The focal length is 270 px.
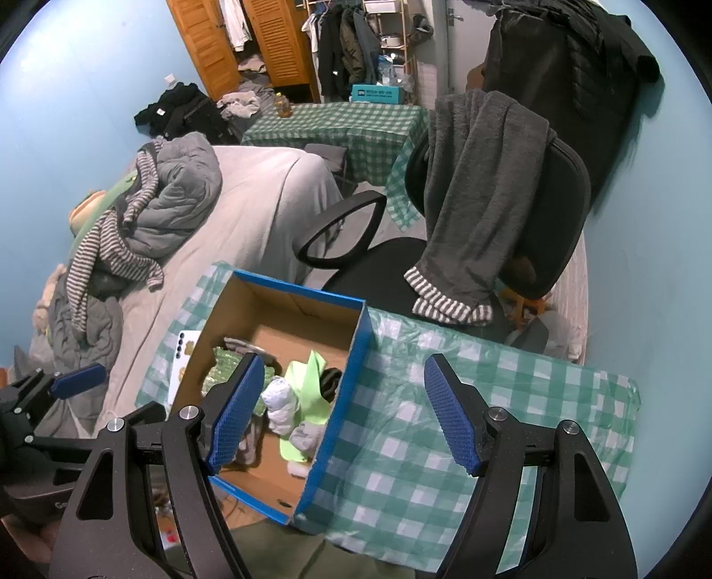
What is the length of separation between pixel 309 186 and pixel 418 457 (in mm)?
1109

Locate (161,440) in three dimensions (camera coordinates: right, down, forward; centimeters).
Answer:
(-5.9, 4.9, 6.4)

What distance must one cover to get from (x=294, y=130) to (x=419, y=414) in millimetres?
1677

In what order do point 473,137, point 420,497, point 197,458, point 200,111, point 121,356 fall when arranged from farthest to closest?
point 200,111 > point 121,356 > point 473,137 > point 420,497 > point 197,458

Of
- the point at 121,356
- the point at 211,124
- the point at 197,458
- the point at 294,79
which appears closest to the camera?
the point at 197,458

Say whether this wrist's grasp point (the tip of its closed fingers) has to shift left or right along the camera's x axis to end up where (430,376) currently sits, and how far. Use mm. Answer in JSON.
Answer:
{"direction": "right", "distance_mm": 40}

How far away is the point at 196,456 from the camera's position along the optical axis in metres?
0.063

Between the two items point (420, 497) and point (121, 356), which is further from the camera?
point (121, 356)

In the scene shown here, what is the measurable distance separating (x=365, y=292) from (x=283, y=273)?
0.549 meters

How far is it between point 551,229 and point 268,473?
2.209ft

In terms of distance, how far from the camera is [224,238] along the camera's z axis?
980 mm

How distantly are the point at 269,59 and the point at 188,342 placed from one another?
95.15 inches

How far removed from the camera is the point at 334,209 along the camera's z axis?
696 mm

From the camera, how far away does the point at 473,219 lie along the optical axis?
1.875 ft

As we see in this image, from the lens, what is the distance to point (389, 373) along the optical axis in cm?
41.1

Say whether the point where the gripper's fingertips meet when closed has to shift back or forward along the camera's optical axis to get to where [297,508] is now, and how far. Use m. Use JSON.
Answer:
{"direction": "forward", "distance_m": 0.119}

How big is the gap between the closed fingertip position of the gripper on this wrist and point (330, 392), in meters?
0.273

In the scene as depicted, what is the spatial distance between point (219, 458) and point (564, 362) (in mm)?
511

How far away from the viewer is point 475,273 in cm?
62.7

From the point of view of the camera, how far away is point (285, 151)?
1222 mm

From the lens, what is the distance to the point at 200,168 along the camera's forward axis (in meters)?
1.062

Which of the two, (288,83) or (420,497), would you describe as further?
(288,83)

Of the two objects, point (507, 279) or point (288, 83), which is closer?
point (507, 279)

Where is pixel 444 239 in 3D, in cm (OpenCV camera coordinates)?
(26.0, -12.8, 67.1)

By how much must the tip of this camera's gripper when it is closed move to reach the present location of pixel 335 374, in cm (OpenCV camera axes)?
(-1.3, 8.9, 26.2)

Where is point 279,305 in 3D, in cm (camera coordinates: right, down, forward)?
(-11.5, 2.9, 48.4)

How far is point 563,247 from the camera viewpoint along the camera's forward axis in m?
0.395
